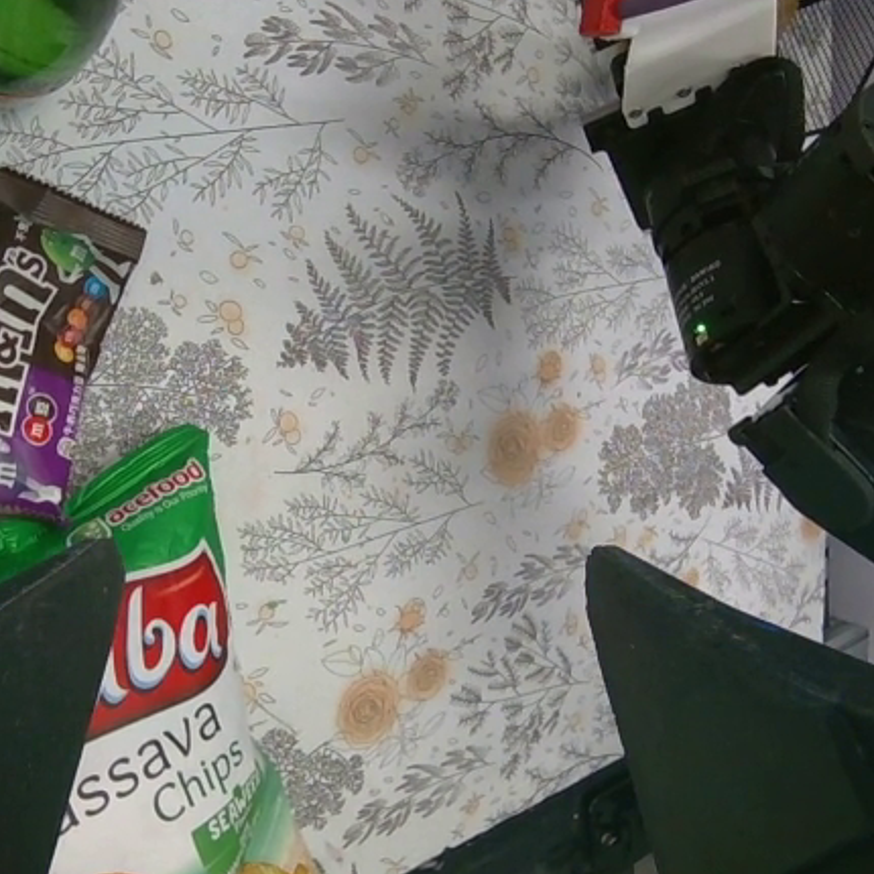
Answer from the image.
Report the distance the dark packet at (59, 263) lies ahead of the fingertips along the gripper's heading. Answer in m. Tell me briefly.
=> Estimated 0.176 m.
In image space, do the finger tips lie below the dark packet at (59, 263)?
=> Yes.
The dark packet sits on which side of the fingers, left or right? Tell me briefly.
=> Looks like left.
